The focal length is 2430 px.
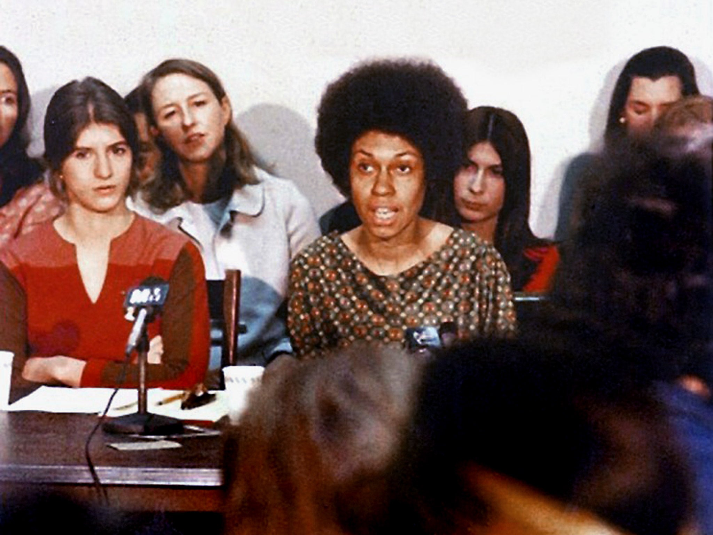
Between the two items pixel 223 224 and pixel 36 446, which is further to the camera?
pixel 223 224

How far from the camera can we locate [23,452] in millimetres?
4449

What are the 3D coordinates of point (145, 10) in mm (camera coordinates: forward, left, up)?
(6395, 556, 675)

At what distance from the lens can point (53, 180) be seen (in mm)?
6414

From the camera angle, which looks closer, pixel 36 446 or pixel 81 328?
pixel 36 446

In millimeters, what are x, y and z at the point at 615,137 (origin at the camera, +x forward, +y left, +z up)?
(6062, -645, 325)

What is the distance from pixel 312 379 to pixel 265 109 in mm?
4966

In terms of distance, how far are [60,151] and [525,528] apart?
17.5 ft

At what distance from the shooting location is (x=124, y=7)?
6.41 metres

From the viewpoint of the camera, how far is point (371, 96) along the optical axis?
20.4 ft

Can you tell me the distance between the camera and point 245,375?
16.2 ft

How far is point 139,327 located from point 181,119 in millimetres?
1241

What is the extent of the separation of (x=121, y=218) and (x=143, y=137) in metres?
0.22

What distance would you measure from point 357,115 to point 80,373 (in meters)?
0.99

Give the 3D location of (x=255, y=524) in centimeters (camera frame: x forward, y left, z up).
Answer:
(126, 5, -13)

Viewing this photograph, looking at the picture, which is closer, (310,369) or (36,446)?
(310,369)

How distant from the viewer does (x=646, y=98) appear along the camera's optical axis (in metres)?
6.14

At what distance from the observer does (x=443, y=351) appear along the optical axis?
1.29 metres

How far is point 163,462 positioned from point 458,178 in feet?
6.99

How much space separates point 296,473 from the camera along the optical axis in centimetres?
126

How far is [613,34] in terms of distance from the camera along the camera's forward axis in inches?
242

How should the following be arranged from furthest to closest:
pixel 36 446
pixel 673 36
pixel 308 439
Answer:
pixel 673 36 > pixel 36 446 > pixel 308 439

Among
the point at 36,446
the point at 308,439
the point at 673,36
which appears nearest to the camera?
the point at 308,439
